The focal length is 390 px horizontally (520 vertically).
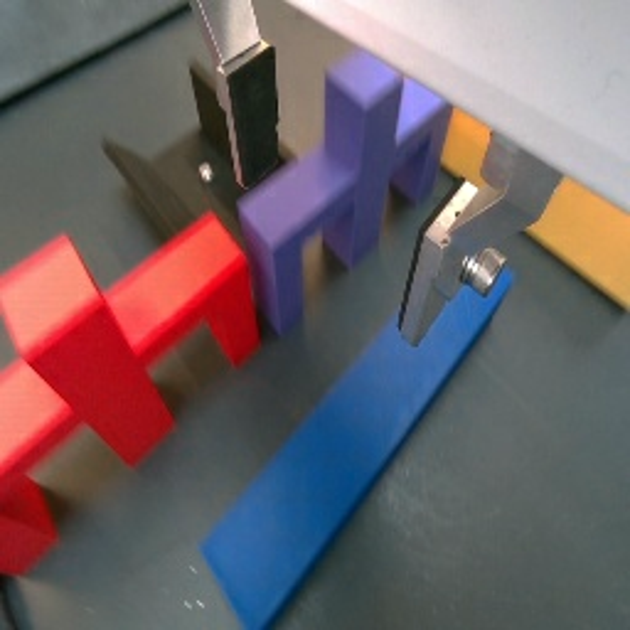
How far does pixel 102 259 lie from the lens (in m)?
0.277

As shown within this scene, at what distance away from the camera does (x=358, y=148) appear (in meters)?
0.207

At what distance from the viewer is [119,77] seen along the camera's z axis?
0.371 m

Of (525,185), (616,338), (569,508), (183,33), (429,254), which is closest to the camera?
(525,185)

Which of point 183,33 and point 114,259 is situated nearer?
point 114,259

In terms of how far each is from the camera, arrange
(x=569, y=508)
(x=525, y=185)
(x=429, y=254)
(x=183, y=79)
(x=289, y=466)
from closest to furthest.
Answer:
(x=525, y=185) < (x=429, y=254) < (x=289, y=466) < (x=569, y=508) < (x=183, y=79)

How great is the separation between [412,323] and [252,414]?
122mm

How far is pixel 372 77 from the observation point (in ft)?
0.650

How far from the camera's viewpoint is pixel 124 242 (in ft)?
0.932

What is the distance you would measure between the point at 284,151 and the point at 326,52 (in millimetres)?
177

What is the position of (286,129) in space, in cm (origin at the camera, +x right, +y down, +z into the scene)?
(-1.9, -12.2, 33.7)

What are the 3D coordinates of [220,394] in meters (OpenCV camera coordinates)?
(-0.053, 0.036, 0.232)

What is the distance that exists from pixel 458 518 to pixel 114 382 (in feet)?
0.590

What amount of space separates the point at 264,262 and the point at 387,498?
0.385ft

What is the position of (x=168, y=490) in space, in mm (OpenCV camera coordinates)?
(-76, 72, 209)

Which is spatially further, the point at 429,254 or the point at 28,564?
the point at 28,564

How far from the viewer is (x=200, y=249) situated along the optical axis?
0.638 feet

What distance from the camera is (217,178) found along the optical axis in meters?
0.303

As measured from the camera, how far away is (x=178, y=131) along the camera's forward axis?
0.337 metres

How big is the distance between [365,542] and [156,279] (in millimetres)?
146

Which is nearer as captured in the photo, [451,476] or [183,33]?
[451,476]

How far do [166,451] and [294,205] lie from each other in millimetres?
127

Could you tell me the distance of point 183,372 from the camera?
0.783 feet
